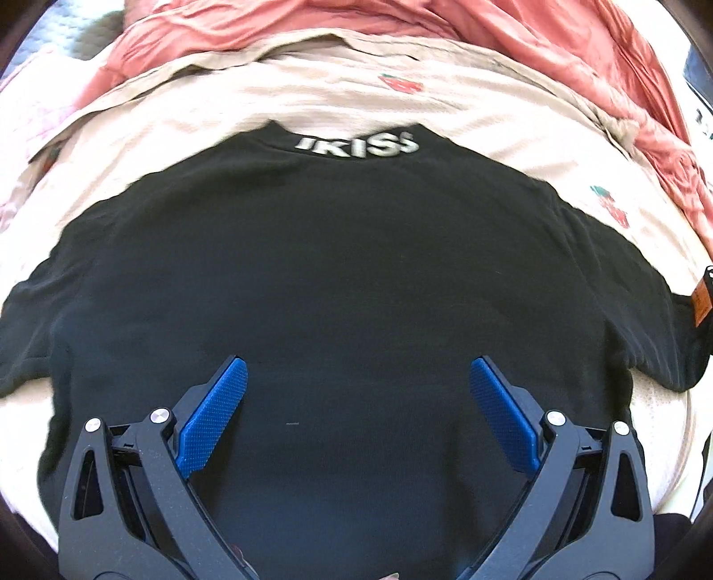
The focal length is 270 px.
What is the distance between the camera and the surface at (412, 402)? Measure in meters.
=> 0.117
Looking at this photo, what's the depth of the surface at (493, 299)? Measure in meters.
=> 0.142
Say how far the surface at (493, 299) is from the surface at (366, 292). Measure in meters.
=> 0.073
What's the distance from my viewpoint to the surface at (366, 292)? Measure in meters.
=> 0.140
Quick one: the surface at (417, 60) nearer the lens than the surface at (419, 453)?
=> no
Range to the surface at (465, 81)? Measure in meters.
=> 0.281
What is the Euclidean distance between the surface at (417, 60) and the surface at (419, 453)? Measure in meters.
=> 0.472
